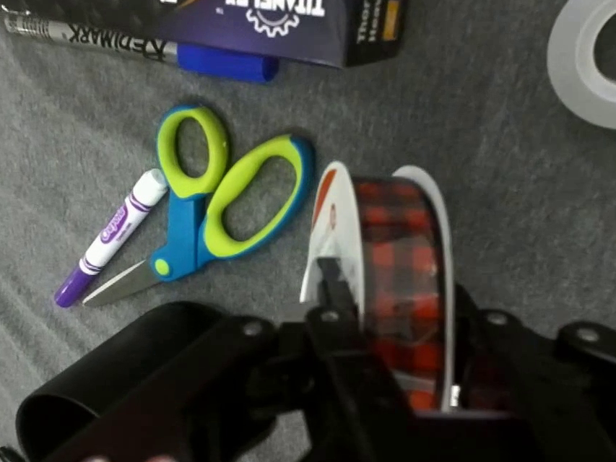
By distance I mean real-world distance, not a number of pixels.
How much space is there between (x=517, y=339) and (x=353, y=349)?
0.129 feet

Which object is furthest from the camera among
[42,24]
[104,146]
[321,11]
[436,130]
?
[104,146]

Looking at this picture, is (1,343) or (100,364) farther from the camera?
(1,343)

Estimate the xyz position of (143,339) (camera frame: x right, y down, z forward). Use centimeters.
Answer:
(-8.6, 5.7, 27.5)

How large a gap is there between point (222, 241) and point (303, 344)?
0.176m

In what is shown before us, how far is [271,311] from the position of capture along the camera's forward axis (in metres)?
0.309

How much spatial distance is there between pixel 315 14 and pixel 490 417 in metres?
0.135

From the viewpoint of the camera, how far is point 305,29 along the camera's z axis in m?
0.179

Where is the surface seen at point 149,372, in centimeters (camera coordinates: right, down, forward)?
(-7.6, 6.8, 25.0)

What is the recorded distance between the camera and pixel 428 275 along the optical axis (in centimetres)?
14.0

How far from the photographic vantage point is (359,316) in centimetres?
13.9

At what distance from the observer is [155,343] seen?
0.889 feet

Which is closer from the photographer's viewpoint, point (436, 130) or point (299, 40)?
point (299, 40)

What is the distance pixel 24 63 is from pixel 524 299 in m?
0.311

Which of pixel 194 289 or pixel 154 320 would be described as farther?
pixel 194 289

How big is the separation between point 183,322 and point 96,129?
12.7 cm

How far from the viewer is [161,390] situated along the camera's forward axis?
9.6cm

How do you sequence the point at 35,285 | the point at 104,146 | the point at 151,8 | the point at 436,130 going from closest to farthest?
the point at 151,8 → the point at 436,130 → the point at 104,146 → the point at 35,285

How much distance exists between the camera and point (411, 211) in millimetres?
152

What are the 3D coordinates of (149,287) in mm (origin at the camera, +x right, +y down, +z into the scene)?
(-103, 37, 340)

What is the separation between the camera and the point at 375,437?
0.080 metres

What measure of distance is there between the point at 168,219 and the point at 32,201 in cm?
12.0

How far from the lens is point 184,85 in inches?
10.97
